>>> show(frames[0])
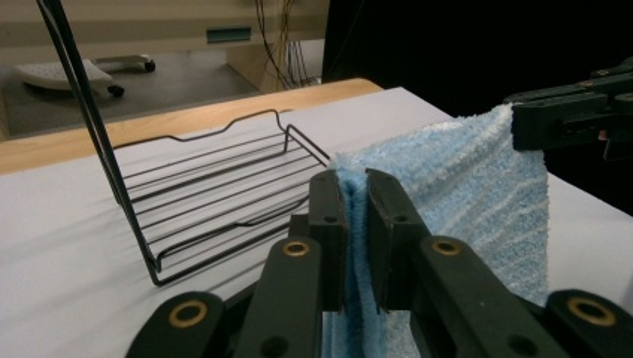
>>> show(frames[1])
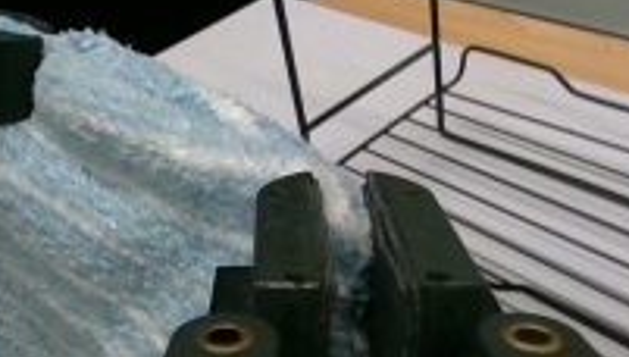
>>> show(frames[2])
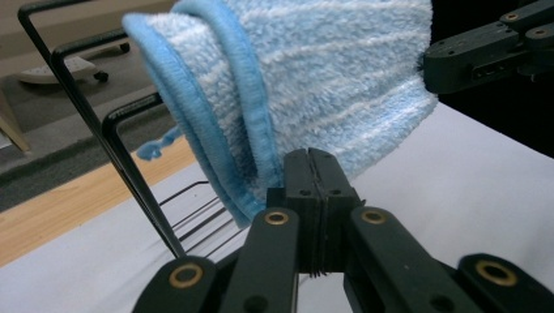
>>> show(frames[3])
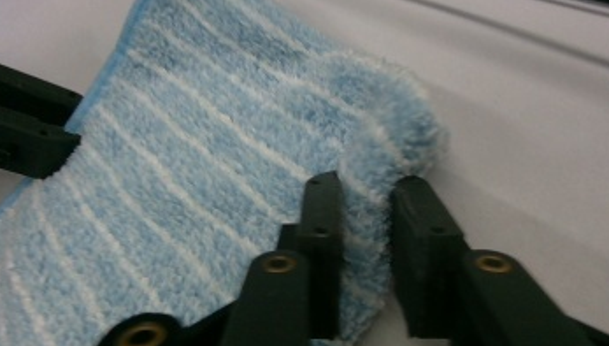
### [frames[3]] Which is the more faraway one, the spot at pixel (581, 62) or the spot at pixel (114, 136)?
The spot at pixel (114, 136).

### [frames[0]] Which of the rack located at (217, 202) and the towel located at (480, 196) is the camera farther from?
The rack.

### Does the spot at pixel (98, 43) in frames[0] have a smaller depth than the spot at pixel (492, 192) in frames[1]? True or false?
False.

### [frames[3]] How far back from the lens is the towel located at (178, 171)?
14.1 cm.

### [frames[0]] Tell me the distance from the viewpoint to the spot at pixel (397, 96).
62.8 cm.

